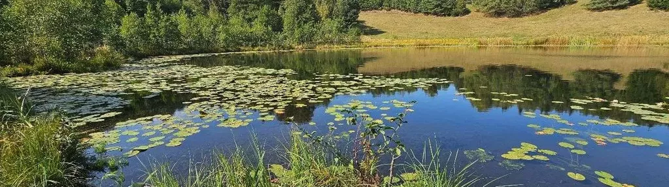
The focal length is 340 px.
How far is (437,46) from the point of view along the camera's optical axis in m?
43.7

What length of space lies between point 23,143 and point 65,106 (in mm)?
6241

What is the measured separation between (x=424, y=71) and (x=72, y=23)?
18466 mm

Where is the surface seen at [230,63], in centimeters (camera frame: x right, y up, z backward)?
(-736, 211, -2383)

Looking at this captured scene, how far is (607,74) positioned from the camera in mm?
15781

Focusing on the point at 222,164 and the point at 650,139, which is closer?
the point at 222,164

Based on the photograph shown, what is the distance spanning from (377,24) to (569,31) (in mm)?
32131

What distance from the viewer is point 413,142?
6.52 metres

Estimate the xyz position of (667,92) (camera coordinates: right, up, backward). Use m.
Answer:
(11.01, 0.03, -11.13)

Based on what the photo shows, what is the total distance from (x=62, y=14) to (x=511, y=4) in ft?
233

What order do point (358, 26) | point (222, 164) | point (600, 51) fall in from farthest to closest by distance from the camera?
point (358, 26) > point (600, 51) > point (222, 164)

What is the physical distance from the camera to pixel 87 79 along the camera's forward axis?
1493 cm

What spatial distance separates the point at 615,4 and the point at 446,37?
107 ft

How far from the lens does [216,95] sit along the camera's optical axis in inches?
437

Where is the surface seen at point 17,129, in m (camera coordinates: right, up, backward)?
(-4.35, -0.49, -4.61)

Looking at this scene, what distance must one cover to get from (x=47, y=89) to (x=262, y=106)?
8.53 metres

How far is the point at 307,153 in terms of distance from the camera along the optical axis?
165 inches

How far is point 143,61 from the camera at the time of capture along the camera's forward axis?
989 inches

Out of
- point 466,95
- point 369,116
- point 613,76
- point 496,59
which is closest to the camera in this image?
point 369,116

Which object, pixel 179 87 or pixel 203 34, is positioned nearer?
pixel 179 87

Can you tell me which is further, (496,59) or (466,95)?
(496,59)

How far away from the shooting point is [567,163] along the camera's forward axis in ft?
17.5

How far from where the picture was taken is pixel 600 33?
4531 centimetres
